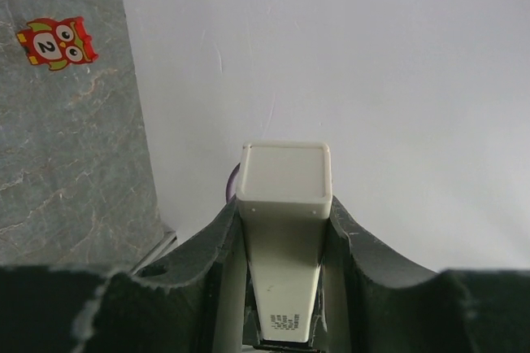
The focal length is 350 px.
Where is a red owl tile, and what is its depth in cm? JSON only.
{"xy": [56, 40], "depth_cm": 38.5}
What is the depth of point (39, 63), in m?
0.40
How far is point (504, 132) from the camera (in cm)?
79.8
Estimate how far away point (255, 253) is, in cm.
13.4
